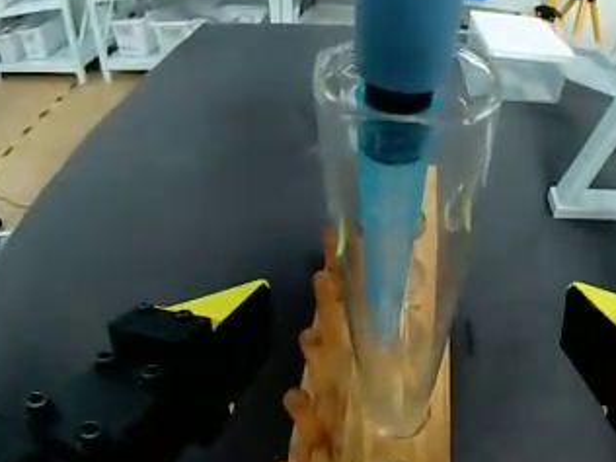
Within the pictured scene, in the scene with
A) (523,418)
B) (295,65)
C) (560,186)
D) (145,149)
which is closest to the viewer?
(523,418)

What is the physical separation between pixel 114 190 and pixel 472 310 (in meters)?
0.316

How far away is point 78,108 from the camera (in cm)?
200.6

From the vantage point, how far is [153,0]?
206.6cm

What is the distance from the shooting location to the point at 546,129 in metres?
0.364

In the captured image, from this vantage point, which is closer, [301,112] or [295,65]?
[301,112]

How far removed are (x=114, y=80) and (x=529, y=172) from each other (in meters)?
2.460

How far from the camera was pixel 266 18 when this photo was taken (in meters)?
1.827

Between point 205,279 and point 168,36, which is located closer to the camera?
point 205,279

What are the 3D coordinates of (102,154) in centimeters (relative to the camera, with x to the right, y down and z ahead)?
(-22.2, -6.5, 39.4)

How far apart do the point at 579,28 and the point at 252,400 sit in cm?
201.8

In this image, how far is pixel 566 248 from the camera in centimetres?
26.4

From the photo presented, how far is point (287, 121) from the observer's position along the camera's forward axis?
1.337 ft

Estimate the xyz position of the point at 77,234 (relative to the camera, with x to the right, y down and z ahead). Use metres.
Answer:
(-0.204, 0.015, 0.320)

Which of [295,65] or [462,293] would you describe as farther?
[295,65]

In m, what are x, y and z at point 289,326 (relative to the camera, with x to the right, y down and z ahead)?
(-0.014, 0.060, 0.254)

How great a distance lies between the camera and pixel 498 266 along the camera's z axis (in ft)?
0.868

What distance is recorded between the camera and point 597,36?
1422 millimetres

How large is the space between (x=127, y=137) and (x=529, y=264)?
40.0 centimetres

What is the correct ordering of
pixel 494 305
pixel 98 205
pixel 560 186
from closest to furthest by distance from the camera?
pixel 494 305 → pixel 560 186 → pixel 98 205

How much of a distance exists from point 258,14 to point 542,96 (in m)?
1.781

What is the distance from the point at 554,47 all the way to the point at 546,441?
1.327 ft

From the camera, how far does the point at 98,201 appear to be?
346mm
